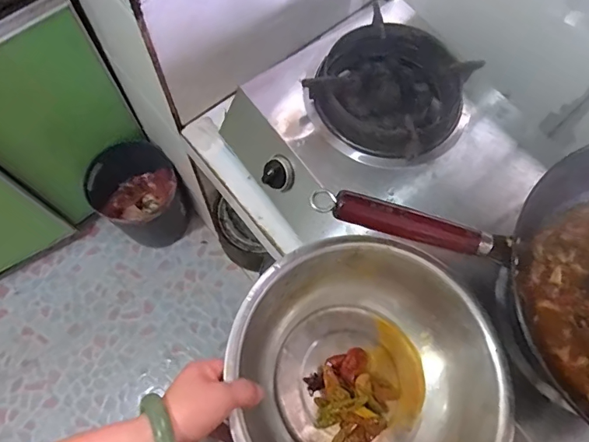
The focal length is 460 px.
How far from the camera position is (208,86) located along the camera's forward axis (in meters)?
0.792

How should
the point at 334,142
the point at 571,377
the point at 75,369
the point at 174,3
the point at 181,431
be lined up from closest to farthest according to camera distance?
the point at 181,431 < the point at 571,377 < the point at 174,3 < the point at 334,142 < the point at 75,369

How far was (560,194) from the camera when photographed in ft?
1.715

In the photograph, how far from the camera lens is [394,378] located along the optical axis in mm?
539

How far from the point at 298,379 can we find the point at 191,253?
2.843 ft

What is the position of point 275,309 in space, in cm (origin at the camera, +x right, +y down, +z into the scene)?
(-2.0, 9.7, 50.2)

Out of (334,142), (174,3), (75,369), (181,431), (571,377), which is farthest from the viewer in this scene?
(75,369)

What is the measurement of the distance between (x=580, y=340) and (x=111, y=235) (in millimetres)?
1180

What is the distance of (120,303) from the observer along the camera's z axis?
1272 mm

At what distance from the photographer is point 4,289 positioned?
1.246 m

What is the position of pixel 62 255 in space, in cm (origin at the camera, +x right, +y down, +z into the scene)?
(-65.4, 9.8, 129.2)

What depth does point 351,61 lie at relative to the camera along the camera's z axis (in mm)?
709

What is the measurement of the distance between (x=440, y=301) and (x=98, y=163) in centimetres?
94.0

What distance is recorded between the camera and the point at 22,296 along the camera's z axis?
1249 mm

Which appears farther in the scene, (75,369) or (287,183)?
(75,369)

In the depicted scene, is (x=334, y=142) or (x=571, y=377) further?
(x=334, y=142)

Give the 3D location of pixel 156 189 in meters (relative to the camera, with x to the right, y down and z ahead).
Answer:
(-0.393, -0.089, 1.298)

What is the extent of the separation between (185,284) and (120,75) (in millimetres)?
580

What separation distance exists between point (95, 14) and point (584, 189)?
2.881 feet

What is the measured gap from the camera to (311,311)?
54.4 centimetres

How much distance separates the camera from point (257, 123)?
749mm

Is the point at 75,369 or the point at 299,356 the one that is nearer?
the point at 299,356

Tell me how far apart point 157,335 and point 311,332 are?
852mm
